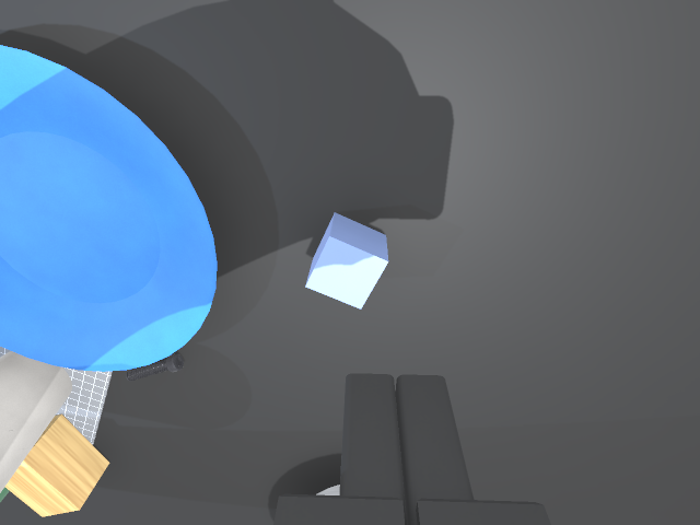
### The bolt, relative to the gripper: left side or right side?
Left, that's it.

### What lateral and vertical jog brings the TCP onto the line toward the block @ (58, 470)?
24.8 centimeters left and 21.3 centimeters down.

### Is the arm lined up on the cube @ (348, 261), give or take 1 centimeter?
no

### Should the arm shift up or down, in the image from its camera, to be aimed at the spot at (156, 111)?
That's a move up.

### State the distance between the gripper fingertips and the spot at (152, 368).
Something like 24.1 centimeters.

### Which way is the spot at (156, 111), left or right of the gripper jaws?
Confirmed: left.

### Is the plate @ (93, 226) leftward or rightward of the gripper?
Left, judging by the image.

